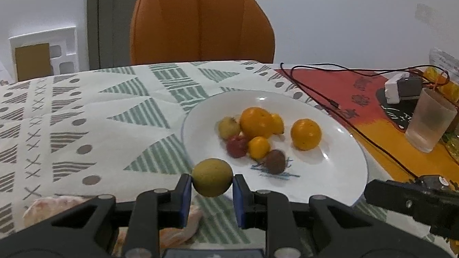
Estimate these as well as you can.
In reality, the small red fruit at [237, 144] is 23 millimeters wide.
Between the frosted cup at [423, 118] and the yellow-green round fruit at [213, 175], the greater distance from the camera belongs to the frosted cup.
